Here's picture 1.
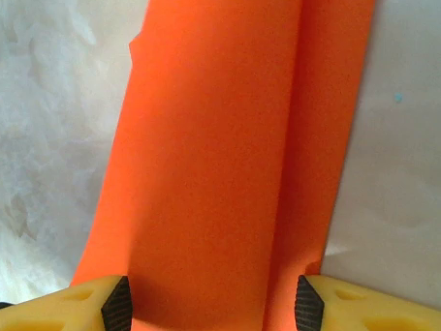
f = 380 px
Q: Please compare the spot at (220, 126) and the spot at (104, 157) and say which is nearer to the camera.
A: the spot at (220, 126)
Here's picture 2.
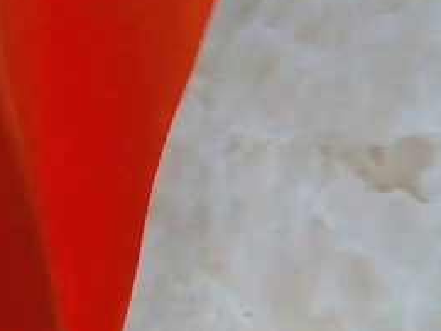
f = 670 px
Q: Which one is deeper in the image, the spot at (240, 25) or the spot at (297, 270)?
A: the spot at (240, 25)
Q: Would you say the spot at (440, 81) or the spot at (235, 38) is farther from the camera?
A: the spot at (235, 38)
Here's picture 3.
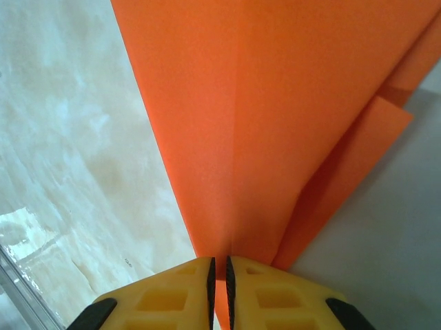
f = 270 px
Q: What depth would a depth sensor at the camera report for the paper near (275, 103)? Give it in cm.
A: 7 centimeters
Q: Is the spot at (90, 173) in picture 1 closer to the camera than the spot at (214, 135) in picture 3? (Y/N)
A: N
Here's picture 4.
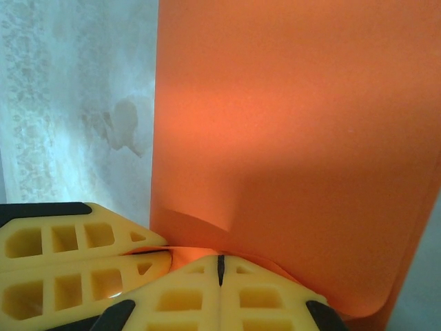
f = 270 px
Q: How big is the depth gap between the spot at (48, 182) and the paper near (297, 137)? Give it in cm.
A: 20 centimeters
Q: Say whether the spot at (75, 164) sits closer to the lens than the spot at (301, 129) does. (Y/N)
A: N
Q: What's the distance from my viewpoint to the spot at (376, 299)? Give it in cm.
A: 6 centimeters
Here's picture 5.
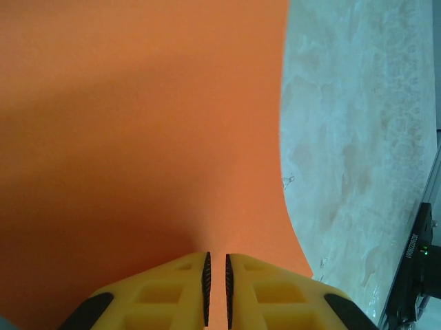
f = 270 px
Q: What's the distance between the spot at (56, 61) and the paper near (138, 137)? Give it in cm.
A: 3 centimeters
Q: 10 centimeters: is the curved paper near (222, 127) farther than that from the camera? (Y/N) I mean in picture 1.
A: N
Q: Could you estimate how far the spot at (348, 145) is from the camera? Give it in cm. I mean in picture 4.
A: 6 centimeters
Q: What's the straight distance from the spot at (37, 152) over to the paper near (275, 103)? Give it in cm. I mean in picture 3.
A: 15 centimeters
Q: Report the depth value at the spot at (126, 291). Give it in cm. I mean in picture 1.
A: 9 centimeters
